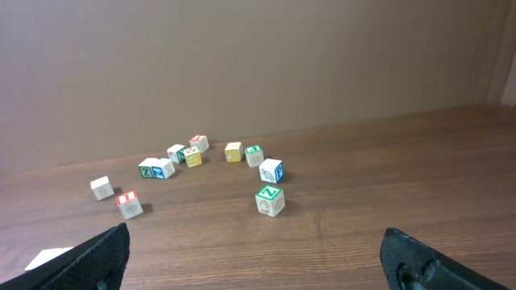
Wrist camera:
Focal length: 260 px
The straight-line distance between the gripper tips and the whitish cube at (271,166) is 0.350 meters.
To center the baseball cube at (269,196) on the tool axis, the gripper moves 0.018 meters right and 0.149 meters down.
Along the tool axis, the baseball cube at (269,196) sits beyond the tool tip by 0.235 meters.
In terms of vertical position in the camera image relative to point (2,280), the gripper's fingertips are further up.
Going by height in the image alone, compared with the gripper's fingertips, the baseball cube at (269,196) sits higher.
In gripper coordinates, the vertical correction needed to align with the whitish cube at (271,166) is 0.147 meters down.
